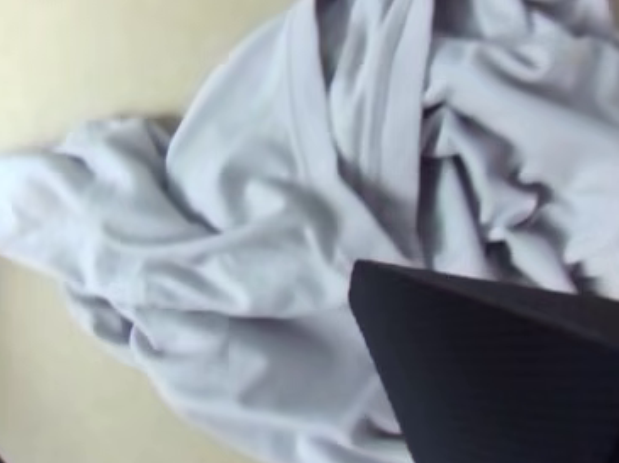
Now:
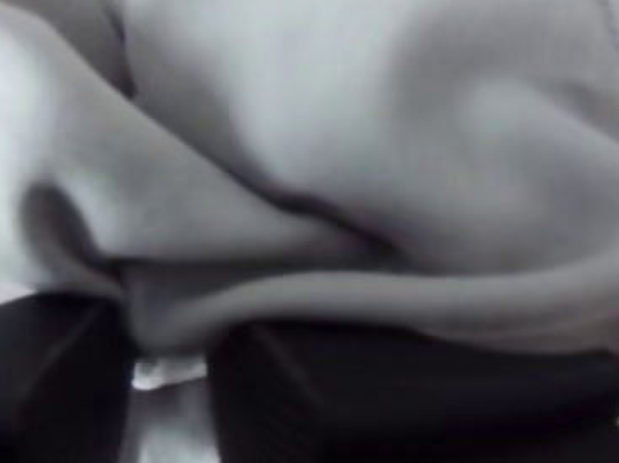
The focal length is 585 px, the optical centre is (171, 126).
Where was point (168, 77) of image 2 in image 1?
[178, 179]
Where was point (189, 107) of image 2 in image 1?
[182, 188]
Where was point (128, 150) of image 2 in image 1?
[163, 195]
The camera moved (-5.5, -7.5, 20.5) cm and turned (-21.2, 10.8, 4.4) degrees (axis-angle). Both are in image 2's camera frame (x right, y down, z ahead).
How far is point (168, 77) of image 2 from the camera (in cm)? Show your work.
Match in image 1: (178, 179)
Lens distortion: small
With the camera's turn undone = (178, 179) rotated by (21.2, -10.8, -4.4) degrees = (59, -40)
Parallax in y = -40 − 77 = -117 px
Pixels from centre = -40 − 126 = -166 px
Depth = (focal length × move down − pixels from centre × move ahead) ÷ parallax = (585 × (-7.5) − (-166) × 20.5) ÷ (-117) = (-4387.5 − (-3403)) ÷ (-117) = -984.5 ÷ (-117) = 8.4 cm
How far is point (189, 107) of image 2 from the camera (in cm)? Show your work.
Match in image 1: (182, 188)
Lens distortion: small
With the camera's turn undone = (182, 188) rotated by (21.2, -10.8, -4.4) degrees = (64, -30)
Parallax in y = -30 − 107 = -137 px
Pixels from centre = -30 − 126 = -156 px
Depth = (focal length × move down − pixels from centre × move ahead) ÷ parallax = (585 × (-7.5) − (-156) × 20.5) ÷ (-137) = (-4387.5 − (-3198)) ÷ (-137) = -1189.5 ÷ (-137) = 8.7 cm
